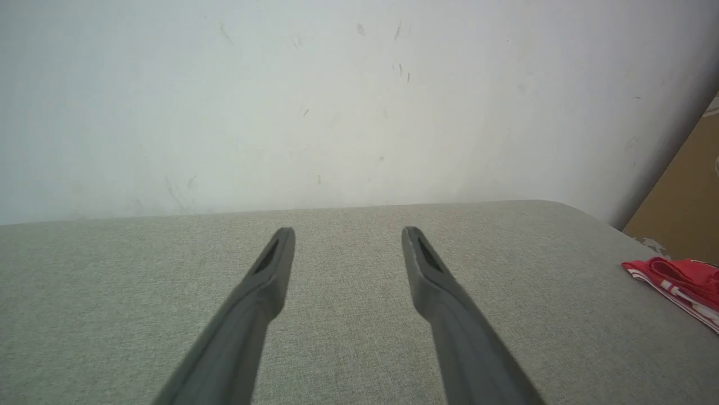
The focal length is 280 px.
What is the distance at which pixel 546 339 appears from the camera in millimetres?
246

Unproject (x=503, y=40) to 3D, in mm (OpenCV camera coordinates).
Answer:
(270, -292, 514)

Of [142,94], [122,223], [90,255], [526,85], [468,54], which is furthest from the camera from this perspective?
[526,85]

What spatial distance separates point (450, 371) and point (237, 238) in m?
0.320

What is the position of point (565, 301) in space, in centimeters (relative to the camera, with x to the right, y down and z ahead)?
(22.2, 11.4, 29.3)

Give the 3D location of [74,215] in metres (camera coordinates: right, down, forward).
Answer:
(-0.494, 0.035, 0.462)

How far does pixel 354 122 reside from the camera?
51.7 centimetres

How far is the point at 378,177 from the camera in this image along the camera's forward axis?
590mm

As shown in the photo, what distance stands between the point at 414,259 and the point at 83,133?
0.557m

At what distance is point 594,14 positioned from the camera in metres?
0.537

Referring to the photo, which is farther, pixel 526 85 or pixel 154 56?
pixel 526 85

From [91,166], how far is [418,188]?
1.972 ft

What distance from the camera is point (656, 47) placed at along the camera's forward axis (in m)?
0.619

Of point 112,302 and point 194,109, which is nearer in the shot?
point 112,302

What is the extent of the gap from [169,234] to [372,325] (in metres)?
0.267

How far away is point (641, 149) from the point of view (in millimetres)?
789

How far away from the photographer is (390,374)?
203 mm

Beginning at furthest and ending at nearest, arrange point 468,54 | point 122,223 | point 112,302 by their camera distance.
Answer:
1. point 468,54
2. point 122,223
3. point 112,302

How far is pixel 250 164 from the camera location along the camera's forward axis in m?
0.504

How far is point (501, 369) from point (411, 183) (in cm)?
57.7

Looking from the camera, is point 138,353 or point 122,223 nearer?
point 138,353

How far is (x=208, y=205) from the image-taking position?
0.521 metres

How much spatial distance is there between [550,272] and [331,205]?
39.6cm
